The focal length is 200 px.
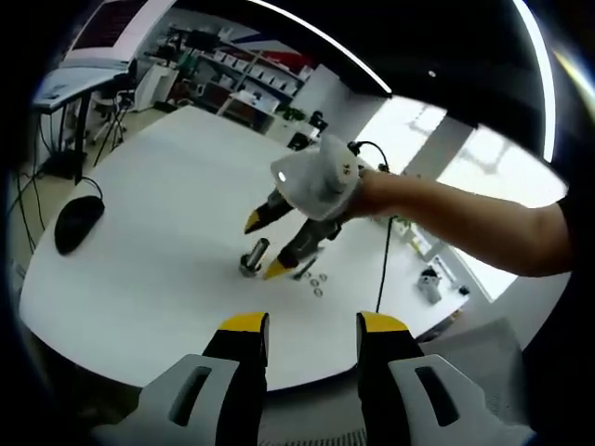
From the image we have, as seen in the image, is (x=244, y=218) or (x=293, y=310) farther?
(x=244, y=218)

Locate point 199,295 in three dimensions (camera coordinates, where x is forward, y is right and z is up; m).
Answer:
(0.218, -0.141, -0.087)

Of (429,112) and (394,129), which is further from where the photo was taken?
(394,129)

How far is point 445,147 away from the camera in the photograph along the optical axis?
2.54 metres

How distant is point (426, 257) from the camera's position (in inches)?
44.88

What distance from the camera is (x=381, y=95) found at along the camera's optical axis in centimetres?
401.0

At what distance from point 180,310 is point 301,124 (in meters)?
3.39

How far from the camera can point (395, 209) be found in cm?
21.5

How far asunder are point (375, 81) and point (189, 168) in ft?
17.66

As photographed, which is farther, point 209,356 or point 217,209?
point 217,209

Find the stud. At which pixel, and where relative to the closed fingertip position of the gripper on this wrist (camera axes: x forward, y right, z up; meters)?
(254,257), offset (0.154, -0.075, 0.007)

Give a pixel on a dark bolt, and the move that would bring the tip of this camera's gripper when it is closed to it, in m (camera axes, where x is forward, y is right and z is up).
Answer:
(298, 274), offset (0.232, -0.014, -0.036)

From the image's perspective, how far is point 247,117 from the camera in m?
3.79

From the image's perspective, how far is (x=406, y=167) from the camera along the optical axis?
3.12m

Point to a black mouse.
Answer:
(78, 221)

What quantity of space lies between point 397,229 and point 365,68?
13.921 ft

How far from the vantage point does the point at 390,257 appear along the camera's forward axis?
2.448 ft

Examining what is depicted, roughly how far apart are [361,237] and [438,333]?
183.8 centimetres

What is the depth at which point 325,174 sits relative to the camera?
15.1 cm

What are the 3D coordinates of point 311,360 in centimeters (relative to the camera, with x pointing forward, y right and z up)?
(23.5, 0.6, -19.0)
